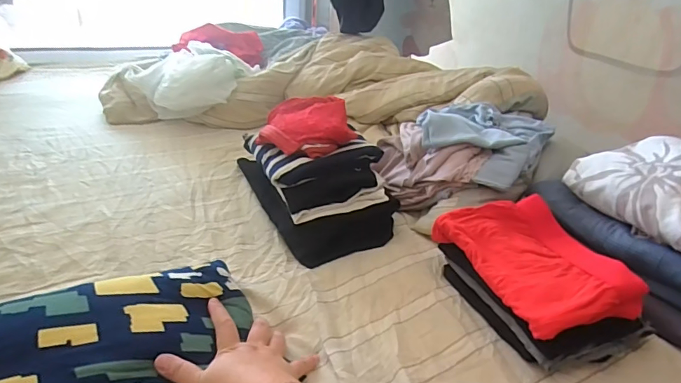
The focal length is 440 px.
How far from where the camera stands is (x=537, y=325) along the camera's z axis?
0.467 meters

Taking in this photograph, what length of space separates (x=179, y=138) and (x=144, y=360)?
723 millimetres

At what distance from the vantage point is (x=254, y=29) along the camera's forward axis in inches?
57.31

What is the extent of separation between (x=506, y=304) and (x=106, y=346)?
423 mm

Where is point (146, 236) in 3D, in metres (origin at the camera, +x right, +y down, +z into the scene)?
(-0.310, 0.071, 0.705)

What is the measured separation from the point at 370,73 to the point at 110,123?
0.662 meters

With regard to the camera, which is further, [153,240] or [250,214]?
[250,214]

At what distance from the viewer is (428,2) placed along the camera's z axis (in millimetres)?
1156

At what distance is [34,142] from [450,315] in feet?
3.135

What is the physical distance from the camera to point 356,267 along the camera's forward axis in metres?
0.657

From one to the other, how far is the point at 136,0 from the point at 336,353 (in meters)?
2.086

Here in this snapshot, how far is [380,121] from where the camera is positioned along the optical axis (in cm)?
99.1

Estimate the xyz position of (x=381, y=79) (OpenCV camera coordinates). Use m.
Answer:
(0.098, -0.267, 1.056)

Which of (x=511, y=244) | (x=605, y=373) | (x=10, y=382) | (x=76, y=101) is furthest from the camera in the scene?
(x=76, y=101)

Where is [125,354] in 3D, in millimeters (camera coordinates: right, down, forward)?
(-209, 158, 429)

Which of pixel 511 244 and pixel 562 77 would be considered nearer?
pixel 511 244

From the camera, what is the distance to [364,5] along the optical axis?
3.973ft

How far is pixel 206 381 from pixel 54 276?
343 millimetres

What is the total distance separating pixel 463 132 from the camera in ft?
2.378

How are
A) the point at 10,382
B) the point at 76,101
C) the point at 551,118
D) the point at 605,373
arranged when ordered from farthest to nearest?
the point at 76,101, the point at 551,118, the point at 605,373, the point at 10,382

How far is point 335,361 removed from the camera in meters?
0.501

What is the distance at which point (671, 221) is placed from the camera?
52.6cm

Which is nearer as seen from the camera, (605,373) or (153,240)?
(605,373)
